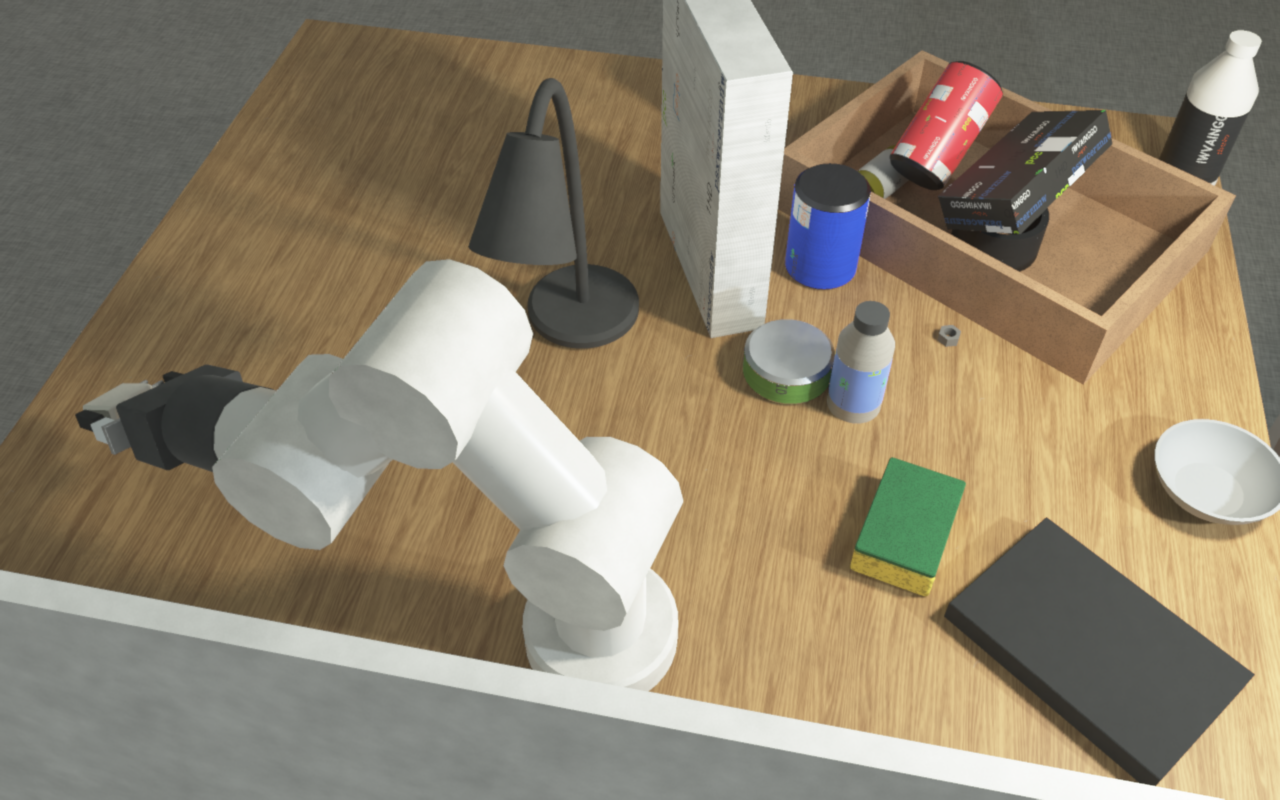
How far back from the lens is the bottle at column 1214, row 110? Roughly is fine. Say it as you would aloud. Answer: one thousand two hundred nine millimetres
Need the farther of the spot at pixel column 35, row 710 and the spot at pixel column 1092, row 91 from the camera. Answer: the spot at pixel column 1092, row 91
Quick check: how far is the box at column 1025, row 171 from the bottle at column 1214, row 110? Roughly is fine. Say it as you would aloud. Answer: two hundred forty-six millimetres
Would you say the can at column 946, row 125 sits under 600 millimetres away from the camera? Answer: no
From the camera, how far is the box at column 1025, row 171? Roughly is fine. Say it as you would aloud. Answer: one thousand one hundred thirty-five millimetres
